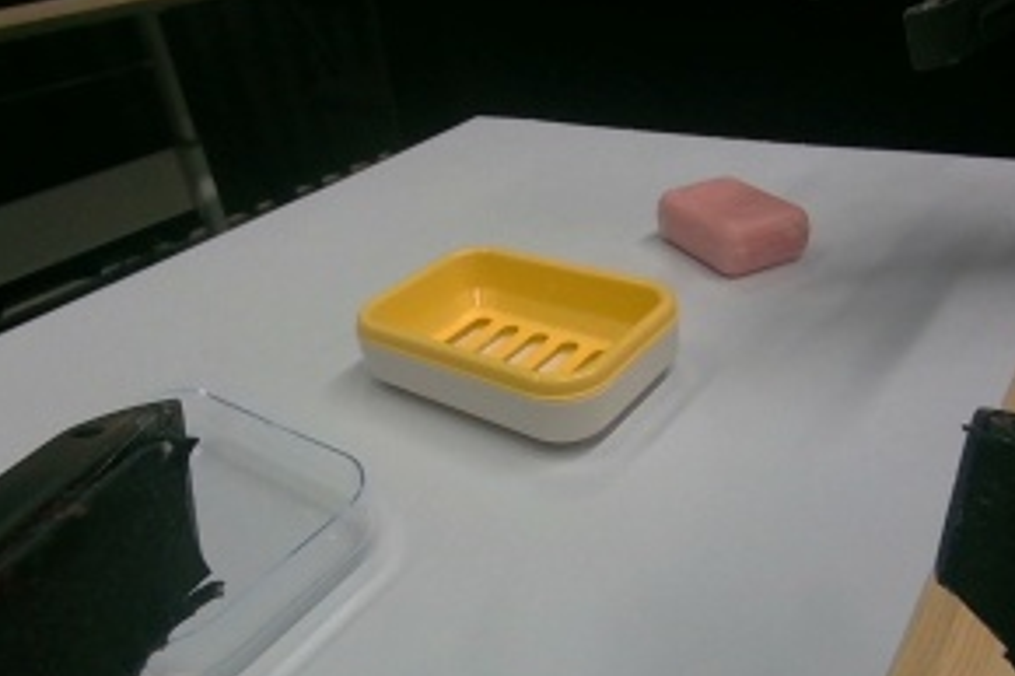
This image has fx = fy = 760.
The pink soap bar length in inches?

Looks like 3.3 inches.

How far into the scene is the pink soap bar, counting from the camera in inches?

Roughly 15.9 inches from the viewpoint.

